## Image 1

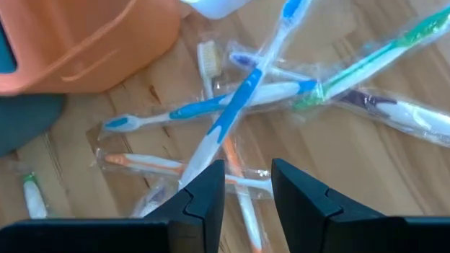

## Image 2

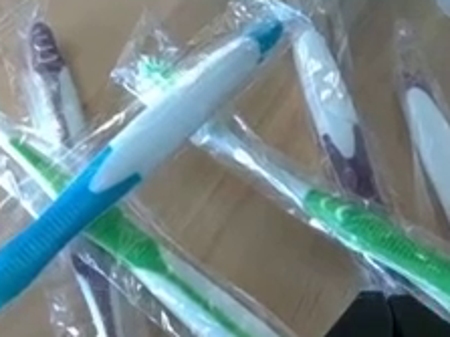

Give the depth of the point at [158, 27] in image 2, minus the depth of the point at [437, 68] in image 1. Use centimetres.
8.9 cm
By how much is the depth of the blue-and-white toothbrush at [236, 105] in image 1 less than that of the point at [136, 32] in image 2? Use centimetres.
8.0 cm
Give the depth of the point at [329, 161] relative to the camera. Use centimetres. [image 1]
17.8 cm
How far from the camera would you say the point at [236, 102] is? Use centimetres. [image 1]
16.9 cm
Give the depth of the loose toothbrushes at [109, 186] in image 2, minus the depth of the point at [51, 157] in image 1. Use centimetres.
-6.7 cm
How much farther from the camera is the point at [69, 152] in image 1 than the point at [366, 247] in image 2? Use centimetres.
6.1 cm
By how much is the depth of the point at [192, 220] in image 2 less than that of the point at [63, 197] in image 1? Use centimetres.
3.9 cm
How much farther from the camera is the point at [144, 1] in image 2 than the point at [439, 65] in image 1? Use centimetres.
9.8 cm
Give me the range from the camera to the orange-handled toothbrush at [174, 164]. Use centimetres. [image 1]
20.9 cm
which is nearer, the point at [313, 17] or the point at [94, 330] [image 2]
The point at [94, 330]
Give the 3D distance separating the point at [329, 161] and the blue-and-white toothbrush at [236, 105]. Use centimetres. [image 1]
8.4 cm
